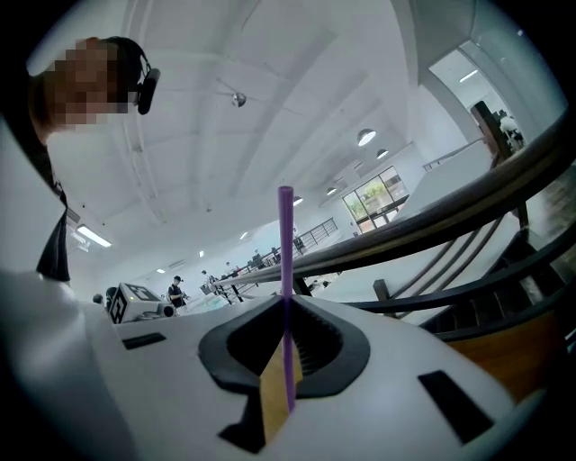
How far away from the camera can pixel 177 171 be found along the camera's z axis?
2598 millimetres

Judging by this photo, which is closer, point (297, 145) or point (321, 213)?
point (297, 145)

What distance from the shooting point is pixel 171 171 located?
2.463m

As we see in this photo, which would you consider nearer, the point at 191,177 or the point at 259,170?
the point at 191,177

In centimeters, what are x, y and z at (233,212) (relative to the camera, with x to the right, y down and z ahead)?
(-210.1, -68.4, 518.9)

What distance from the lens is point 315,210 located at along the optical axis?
6796 mm

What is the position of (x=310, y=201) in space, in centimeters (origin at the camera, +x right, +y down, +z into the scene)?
(128.5, -143.8, 681.7)

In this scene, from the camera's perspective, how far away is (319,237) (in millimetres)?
6487

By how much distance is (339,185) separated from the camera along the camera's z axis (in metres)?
6.631

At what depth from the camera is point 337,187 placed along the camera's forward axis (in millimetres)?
6708

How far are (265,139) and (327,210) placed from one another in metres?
4.749

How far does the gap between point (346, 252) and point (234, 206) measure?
545.5 centimetres

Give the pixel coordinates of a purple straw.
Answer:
(286, 271)

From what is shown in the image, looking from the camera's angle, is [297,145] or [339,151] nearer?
[297,145]

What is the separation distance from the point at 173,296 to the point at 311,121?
6.357 meters

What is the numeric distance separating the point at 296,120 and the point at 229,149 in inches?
76.45

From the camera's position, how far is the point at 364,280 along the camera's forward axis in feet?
6.453

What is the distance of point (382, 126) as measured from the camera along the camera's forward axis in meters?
4.027
